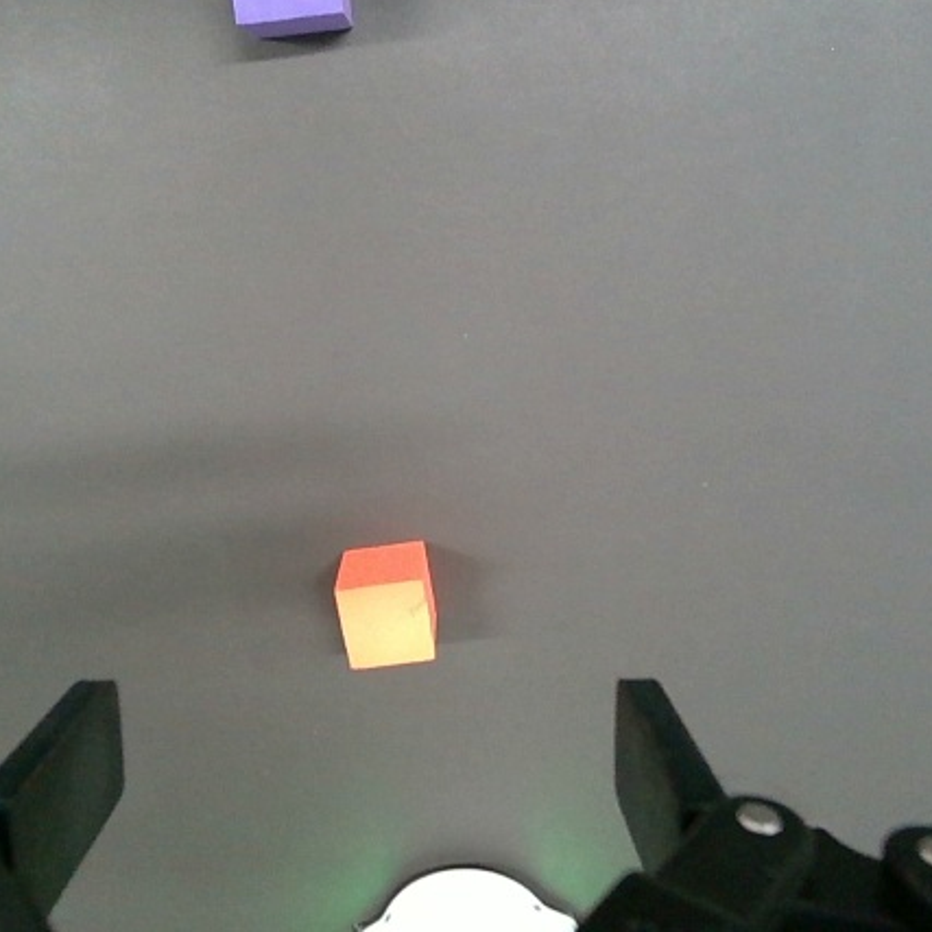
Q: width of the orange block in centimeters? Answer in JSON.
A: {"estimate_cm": 6.3}
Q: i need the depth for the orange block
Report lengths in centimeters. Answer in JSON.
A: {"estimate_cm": 56.3}
